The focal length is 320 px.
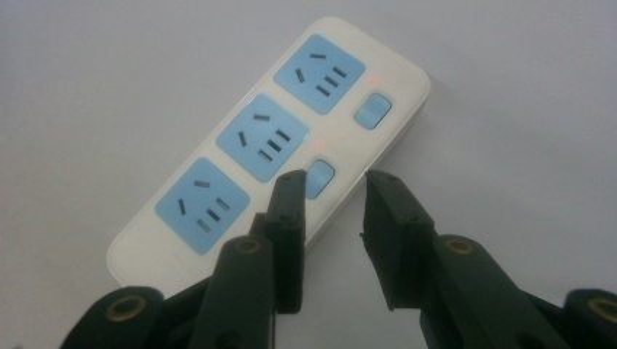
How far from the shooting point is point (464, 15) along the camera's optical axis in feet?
0.615

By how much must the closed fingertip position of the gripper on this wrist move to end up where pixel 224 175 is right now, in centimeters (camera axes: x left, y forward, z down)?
(4.7, 3.5, -0.6)

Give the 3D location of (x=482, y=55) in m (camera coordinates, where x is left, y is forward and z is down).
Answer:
(-0.100, 0.180, -0.068)

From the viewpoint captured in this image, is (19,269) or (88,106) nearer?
(19,269)

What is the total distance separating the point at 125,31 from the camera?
0.209 m

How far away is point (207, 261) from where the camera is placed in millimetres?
139

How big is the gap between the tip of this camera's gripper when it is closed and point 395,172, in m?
0.069

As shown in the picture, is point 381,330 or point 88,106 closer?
point 381,330

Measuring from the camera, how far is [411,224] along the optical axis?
0.071 m

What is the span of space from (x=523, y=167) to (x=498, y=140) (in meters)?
0.019

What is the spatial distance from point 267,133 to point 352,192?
0.049m

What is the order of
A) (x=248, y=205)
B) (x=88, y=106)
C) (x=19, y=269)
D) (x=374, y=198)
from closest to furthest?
(x=374, y=198) → (x=248, y=205) → (x=19, y=269) → (x=88, y=106)

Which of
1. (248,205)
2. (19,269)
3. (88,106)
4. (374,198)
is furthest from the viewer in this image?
(88,106)

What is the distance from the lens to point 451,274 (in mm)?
61

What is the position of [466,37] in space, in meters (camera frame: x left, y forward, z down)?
(-0.093, 0.184, -0.080)

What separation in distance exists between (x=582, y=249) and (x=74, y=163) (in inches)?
11.00

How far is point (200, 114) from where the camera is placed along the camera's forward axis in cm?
18.9

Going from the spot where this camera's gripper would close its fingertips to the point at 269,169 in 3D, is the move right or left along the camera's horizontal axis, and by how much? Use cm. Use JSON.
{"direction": "left", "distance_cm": 2.6}

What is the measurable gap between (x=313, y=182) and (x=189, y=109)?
9.8 centimetres

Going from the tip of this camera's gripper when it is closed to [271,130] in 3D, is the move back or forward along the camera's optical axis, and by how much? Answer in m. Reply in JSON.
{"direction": "forward", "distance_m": 0.038}

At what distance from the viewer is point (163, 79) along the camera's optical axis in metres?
0.197

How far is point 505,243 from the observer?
0.511 ft

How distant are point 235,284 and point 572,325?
6.2 centimetres

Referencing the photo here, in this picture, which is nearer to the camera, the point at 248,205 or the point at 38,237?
the point at 248,205

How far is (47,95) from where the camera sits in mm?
203

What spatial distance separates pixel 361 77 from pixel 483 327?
126 millimetres

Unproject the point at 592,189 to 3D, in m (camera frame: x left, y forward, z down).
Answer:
(-0.144, 0.158, 0.008)
